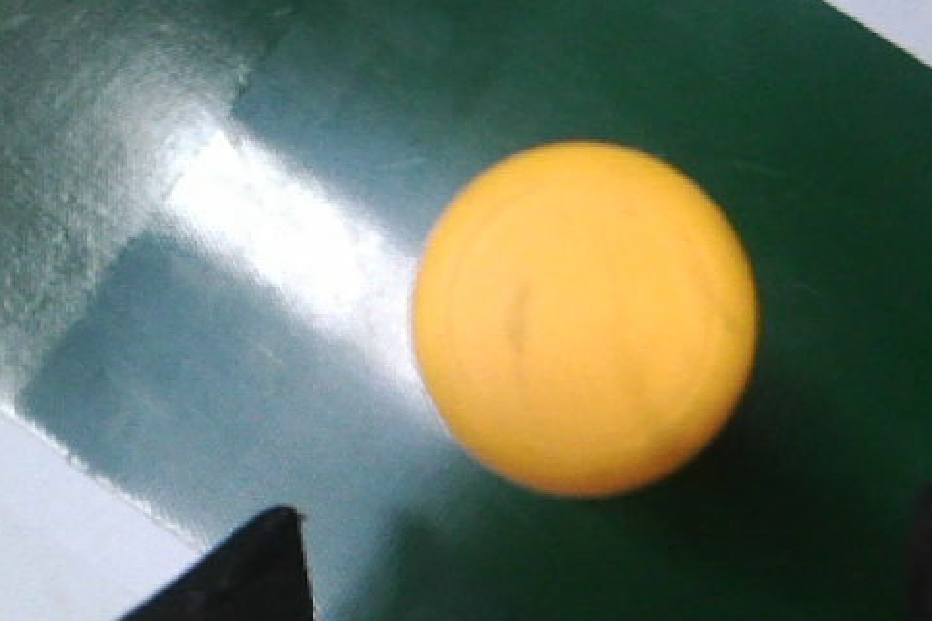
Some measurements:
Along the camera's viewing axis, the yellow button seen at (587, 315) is 10.9 centimeters out.
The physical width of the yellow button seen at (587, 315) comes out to 4.1 centimeters.
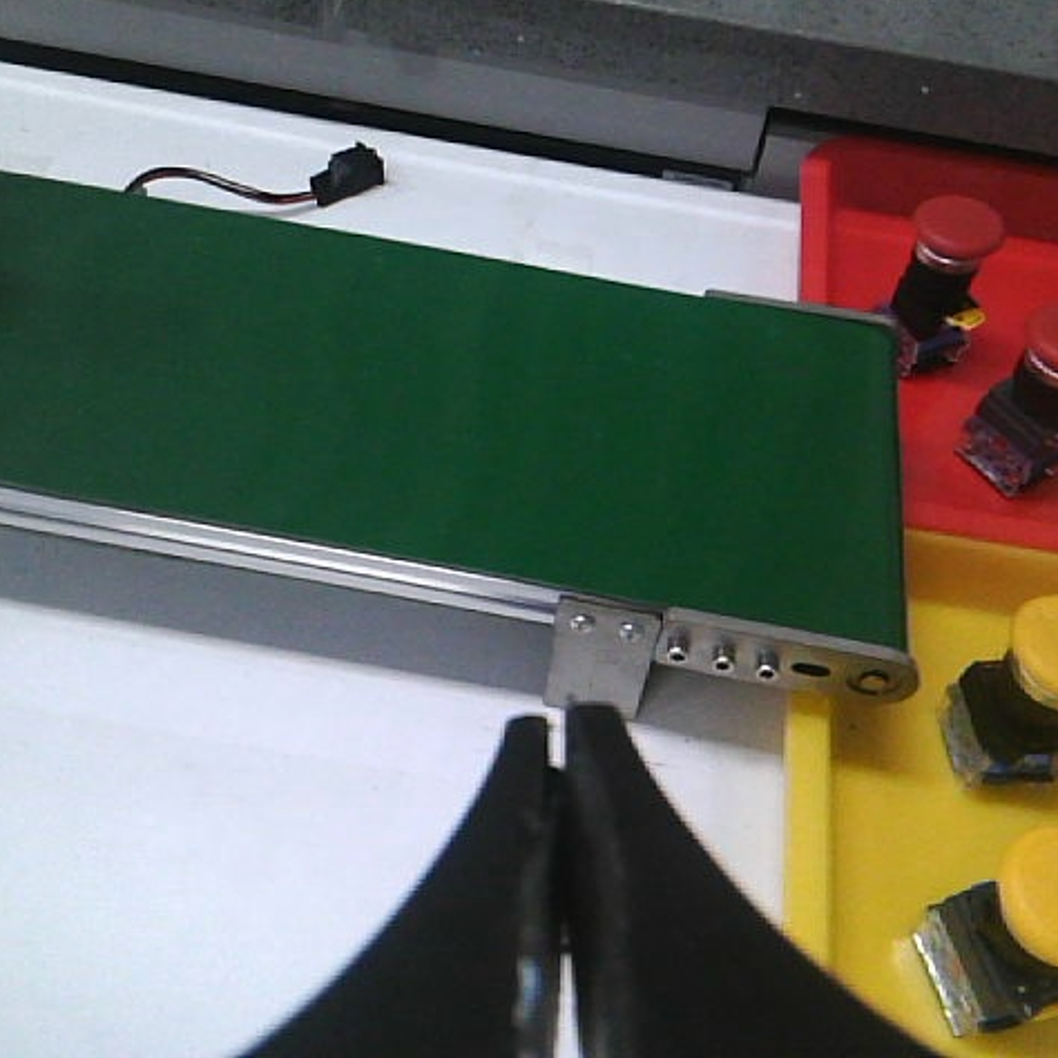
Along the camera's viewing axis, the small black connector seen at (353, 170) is 56.1 centimeters out.
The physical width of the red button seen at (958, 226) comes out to 3.5 centimeters.
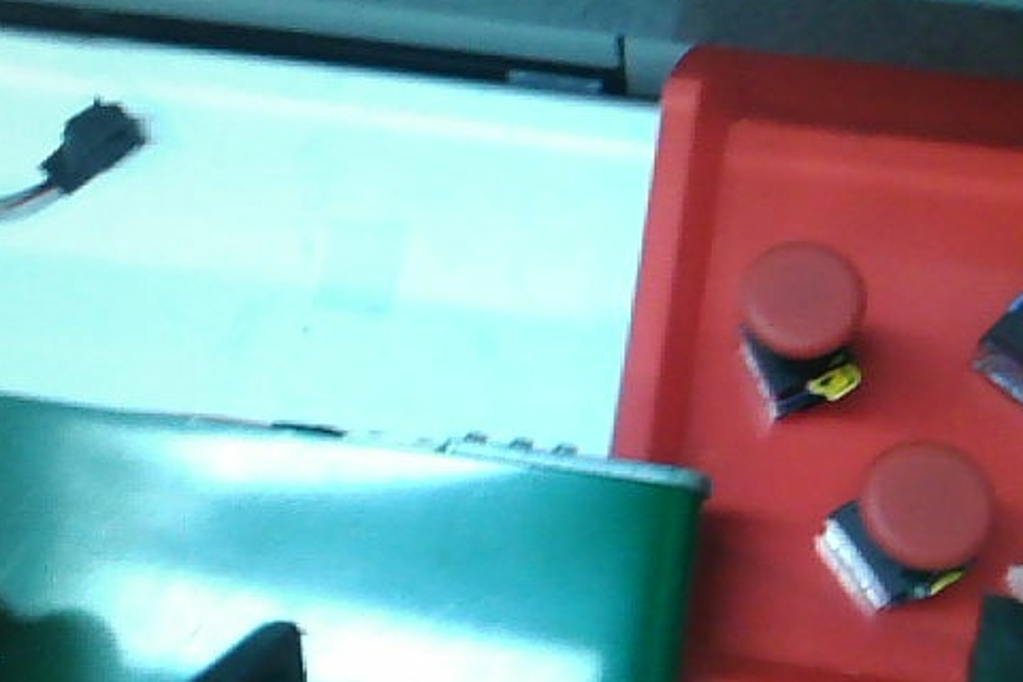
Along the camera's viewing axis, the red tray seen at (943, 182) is 41.5 centimeters out.
